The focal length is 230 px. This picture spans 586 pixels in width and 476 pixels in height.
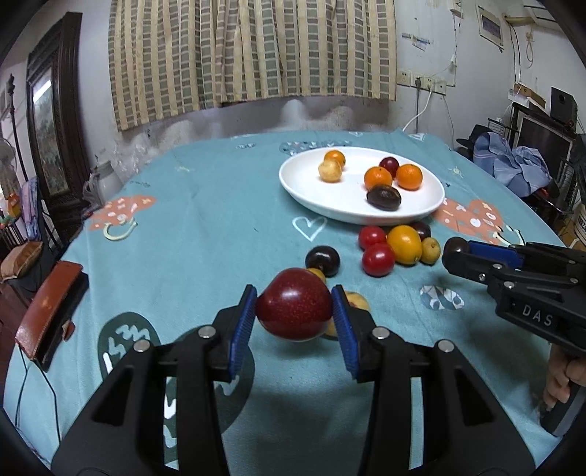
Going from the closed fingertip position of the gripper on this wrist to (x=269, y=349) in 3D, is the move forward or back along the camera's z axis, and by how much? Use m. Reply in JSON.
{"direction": "forward", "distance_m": 0.019}

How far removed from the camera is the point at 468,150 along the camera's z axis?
90.2 centimetres

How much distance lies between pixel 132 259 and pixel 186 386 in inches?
9.47

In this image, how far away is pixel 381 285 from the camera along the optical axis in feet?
0.63

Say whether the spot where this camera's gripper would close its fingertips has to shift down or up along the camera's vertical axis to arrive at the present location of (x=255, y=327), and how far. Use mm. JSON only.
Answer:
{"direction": "down", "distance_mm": 41}

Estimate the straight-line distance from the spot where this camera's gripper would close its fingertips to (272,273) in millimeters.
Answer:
84

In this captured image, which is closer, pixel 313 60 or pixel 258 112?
pixel 313 60

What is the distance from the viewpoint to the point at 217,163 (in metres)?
0.45

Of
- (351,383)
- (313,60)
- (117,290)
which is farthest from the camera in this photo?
(313,60)

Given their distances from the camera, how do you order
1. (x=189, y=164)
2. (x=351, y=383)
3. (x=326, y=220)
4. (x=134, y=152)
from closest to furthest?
(x=351, y=383), (x=326, y=220), (x=189, y=164), (x=134, y=152)

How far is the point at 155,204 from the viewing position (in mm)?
325

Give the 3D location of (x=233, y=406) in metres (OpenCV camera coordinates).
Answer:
(-0.040, 0.116, 0.112)

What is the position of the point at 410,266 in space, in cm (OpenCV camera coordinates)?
(11.9, 3.5, 20.6)

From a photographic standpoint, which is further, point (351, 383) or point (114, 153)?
point (114, 153)

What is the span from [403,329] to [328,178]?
252mm

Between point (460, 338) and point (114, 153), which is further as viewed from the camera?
point (114, 153)

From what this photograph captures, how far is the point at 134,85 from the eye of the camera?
73.3cm

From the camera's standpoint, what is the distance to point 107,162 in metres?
0.68

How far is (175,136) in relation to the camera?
1011 mm

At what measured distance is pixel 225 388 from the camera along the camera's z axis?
123 mm

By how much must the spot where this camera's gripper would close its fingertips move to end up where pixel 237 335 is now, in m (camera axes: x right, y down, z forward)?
(-0.021, 0.004, -0.055)

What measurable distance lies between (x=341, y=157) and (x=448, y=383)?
1.233ft

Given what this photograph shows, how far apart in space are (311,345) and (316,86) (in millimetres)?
1013

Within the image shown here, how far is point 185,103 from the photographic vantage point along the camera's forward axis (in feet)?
2.68

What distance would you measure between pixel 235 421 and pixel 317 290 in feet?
0.35

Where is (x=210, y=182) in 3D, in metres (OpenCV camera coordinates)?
(-0.149, -0.089, 0.378)

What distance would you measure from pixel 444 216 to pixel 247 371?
313 millimetres
